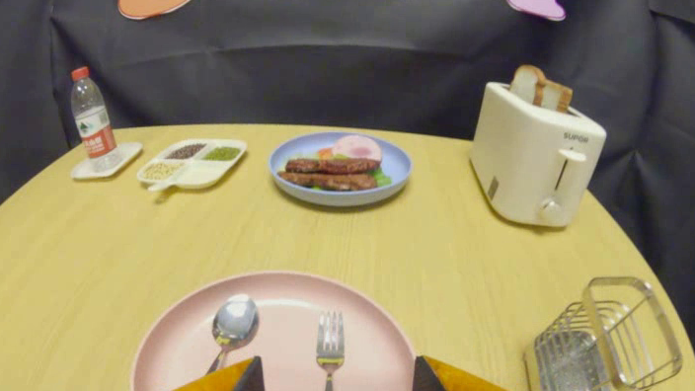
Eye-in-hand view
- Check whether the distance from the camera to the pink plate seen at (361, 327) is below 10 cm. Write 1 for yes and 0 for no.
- 0
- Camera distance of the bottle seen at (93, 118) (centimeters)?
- 40.7 cm
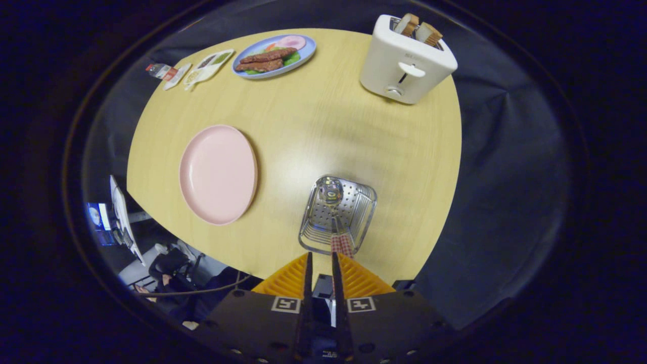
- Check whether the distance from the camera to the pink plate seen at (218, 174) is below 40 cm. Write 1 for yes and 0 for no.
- 1
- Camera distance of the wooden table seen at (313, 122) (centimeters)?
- 27.5 cm
